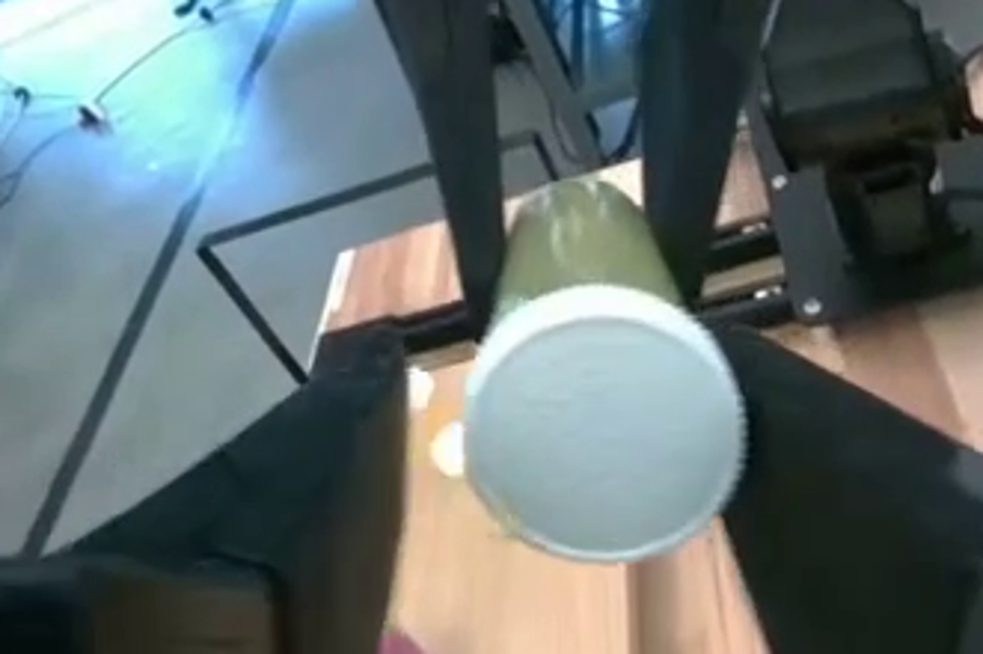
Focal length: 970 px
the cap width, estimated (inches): 1.0
